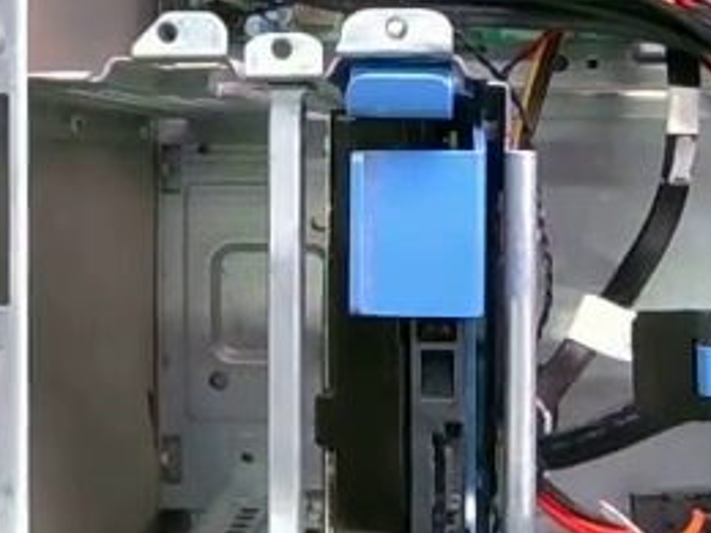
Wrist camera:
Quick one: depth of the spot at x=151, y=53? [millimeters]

It's about 169 mm away.

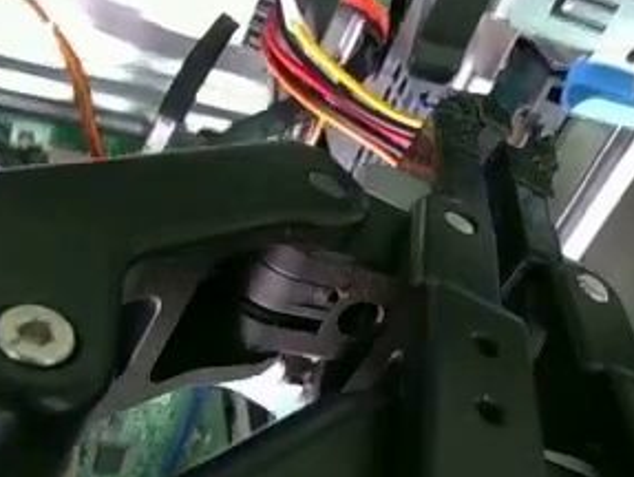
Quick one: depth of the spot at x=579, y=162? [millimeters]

It's about 186 mm away.

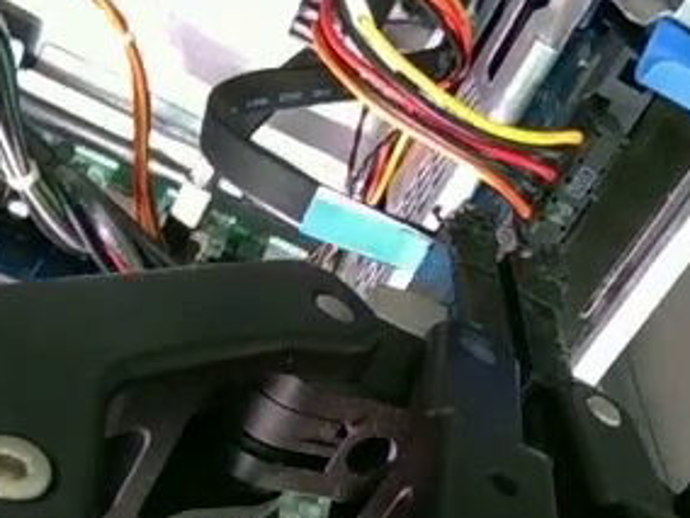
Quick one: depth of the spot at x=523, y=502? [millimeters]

It's about 89 mm away.

